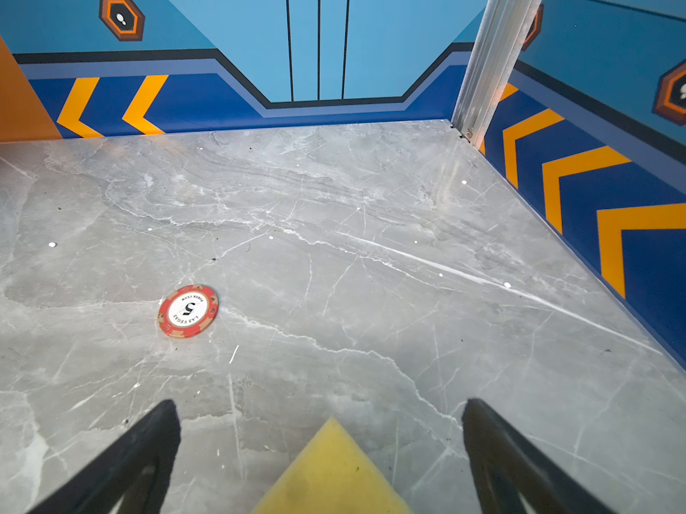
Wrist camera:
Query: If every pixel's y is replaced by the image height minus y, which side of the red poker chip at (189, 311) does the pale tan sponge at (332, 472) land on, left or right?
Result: right
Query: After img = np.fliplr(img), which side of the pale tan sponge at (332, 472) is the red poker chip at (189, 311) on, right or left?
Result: right
